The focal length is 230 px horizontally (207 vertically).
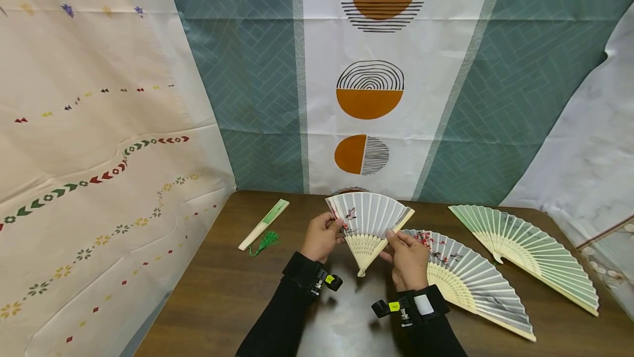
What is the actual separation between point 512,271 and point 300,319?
51.3cm

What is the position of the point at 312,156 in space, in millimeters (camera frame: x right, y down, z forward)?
(-22, -73, 679)

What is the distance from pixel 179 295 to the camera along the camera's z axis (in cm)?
54.7

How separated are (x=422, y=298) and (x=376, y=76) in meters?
0.500

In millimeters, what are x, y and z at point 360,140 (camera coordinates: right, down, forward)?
(106, -115, 624)

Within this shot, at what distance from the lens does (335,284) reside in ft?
1.532

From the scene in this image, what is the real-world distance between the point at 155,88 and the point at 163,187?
0.302 meters

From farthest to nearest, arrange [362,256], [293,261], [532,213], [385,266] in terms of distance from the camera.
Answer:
[532,213]
[385,266]
[362,256]
[293,261]

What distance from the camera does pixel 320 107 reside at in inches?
22.61

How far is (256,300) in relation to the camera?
53.6 centimetres

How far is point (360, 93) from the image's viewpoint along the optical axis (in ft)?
1.793

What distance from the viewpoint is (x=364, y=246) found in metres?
0.518

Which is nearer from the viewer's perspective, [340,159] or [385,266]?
[385,266]

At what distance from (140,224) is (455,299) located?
0.750 metres

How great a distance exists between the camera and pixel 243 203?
2.536 ft

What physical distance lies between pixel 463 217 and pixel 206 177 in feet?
2.624

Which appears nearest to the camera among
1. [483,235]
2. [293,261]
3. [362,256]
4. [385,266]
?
[293,261]

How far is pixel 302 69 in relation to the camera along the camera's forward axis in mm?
516

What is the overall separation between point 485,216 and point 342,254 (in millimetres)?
443

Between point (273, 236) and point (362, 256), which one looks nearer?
point (362, 256)

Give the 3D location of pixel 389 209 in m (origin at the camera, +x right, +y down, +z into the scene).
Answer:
(0.160, 0.077, 0.541)

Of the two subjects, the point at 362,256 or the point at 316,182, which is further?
the point at 316,182

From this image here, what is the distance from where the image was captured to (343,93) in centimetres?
55.1
